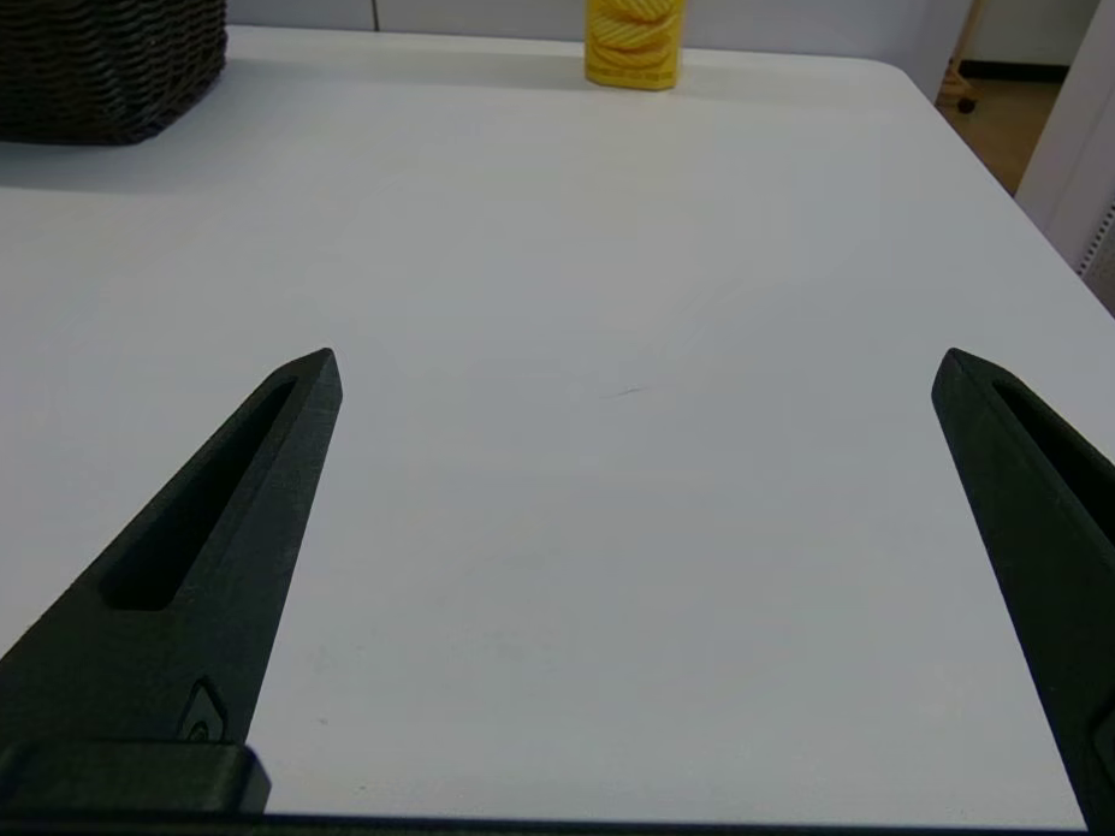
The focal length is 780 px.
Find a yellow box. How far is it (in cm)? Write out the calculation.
Position in the image: (638, 28)
Edges: (585, 30), (681, 30)
Span in the image = 681 - 585 = 96 px
Real span: about 6.7 cm
Depth = focal length * real span / span in the image = 780 * 6.7 / 96 = 54.4 cm
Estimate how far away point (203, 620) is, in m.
0.08
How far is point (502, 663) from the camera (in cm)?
21.4
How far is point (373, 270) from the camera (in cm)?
36.2
